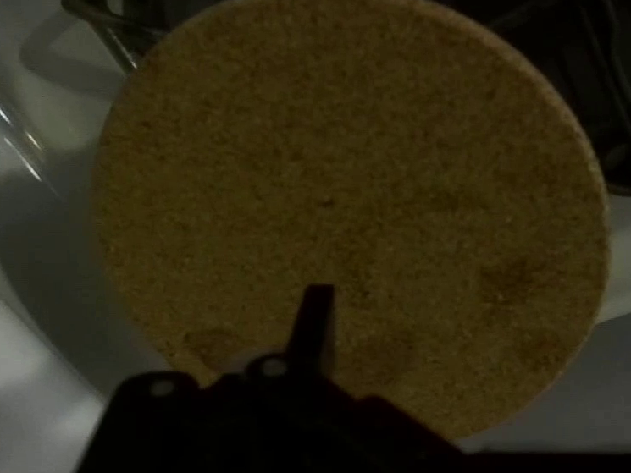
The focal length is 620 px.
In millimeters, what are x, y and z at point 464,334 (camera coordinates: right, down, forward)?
(56, 37, 226)

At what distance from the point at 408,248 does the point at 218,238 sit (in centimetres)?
7.0

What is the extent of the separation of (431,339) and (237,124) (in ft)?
0.35

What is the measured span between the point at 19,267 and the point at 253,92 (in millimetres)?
211

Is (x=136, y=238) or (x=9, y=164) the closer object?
(x=136, y=238)

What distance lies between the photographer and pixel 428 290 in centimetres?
22.1

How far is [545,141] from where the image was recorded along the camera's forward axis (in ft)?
0.59

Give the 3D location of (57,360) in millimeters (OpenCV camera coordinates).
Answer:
(-115, 56, 294)

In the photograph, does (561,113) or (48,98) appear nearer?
(561,113)

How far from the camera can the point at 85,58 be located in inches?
13.88

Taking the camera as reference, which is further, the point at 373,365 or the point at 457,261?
the point at 373,365

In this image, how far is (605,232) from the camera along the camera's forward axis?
0.19 m

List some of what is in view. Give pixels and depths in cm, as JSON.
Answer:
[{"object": "coaster", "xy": [354, 176], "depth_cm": 20.5}]

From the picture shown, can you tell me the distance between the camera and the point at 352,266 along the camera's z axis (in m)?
0.22

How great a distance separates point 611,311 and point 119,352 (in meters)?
0.28

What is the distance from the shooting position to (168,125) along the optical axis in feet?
0.70

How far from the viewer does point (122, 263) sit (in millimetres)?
248

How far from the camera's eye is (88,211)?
0.38m
